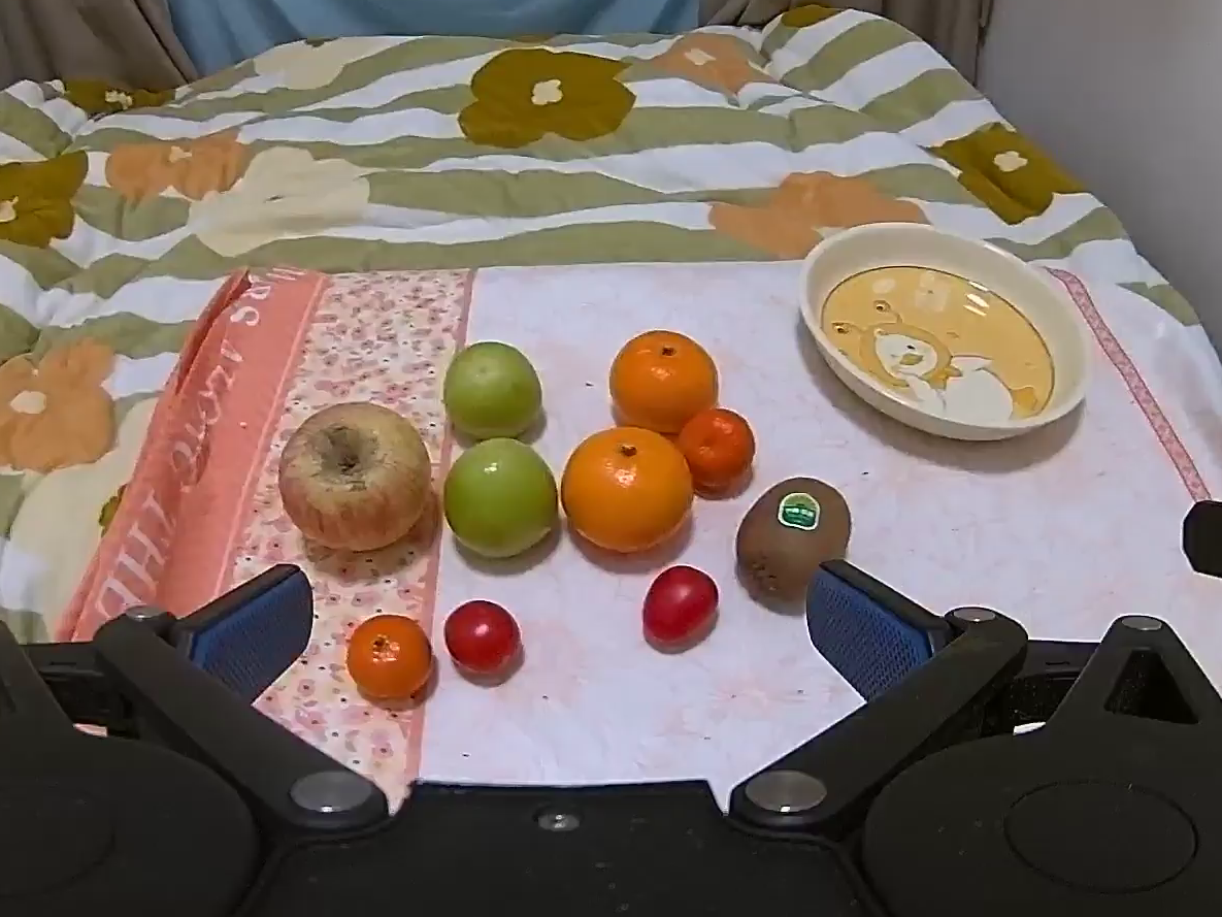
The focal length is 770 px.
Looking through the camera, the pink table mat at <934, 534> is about 35.8 centimetres away.
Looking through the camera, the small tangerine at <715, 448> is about 37.3 centimetres away.
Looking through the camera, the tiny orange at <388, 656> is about 30.1 centimetres away.
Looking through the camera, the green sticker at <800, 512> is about 32.9 centimetres away.
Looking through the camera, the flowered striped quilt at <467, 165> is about 100.0 centimetres away.
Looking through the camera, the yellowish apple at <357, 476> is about 33.6 centimetres away.
